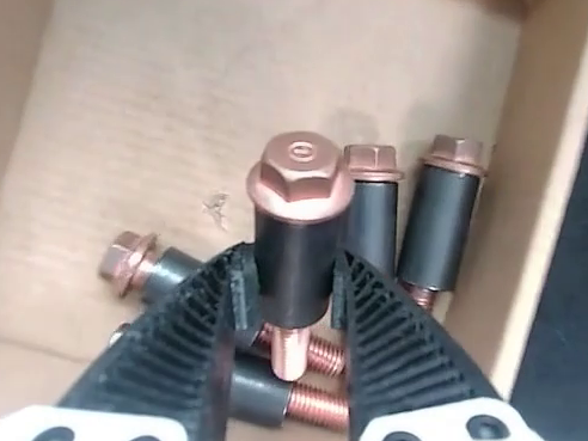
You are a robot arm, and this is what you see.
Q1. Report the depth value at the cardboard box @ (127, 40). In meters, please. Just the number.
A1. 0.166

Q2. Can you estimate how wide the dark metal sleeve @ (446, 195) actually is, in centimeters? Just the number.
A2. 1.7

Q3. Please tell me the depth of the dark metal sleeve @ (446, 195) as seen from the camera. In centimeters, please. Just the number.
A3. 15.5

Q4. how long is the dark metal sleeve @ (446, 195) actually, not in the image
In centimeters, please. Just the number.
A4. 3.4

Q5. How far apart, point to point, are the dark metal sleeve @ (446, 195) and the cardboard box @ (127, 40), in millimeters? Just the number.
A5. 106

